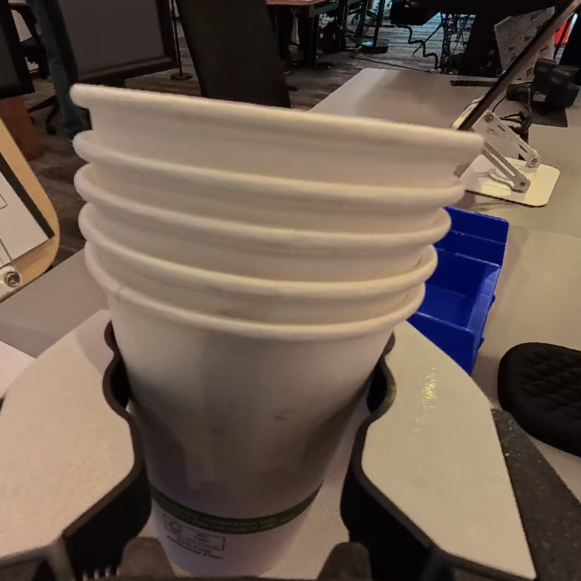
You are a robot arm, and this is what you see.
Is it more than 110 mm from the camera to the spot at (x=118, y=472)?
no

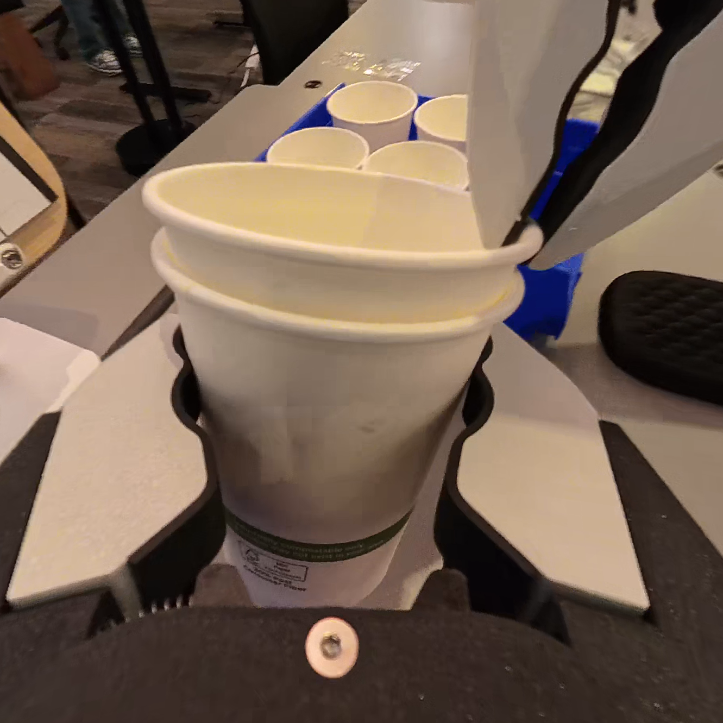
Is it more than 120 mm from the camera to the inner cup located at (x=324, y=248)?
no

